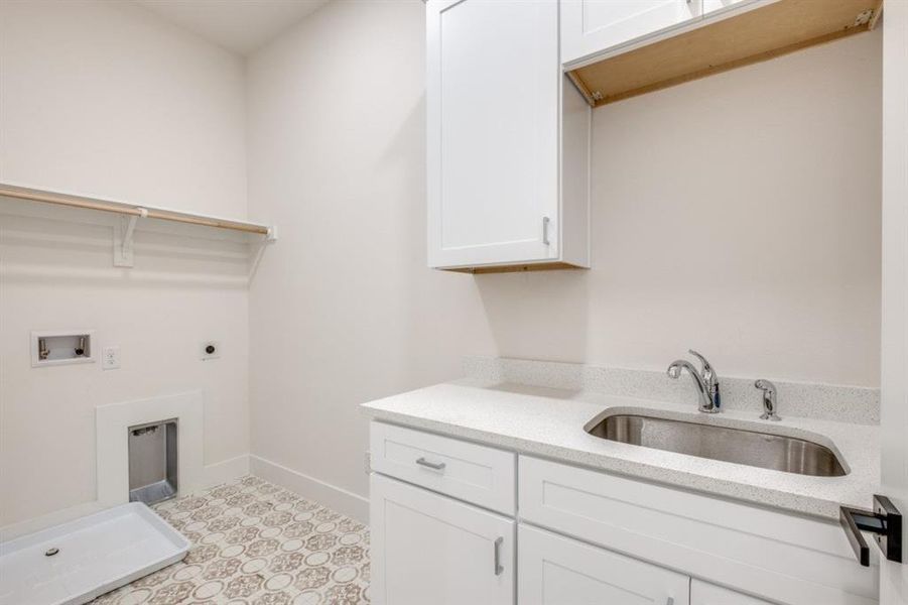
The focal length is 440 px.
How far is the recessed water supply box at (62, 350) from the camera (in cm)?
217.4
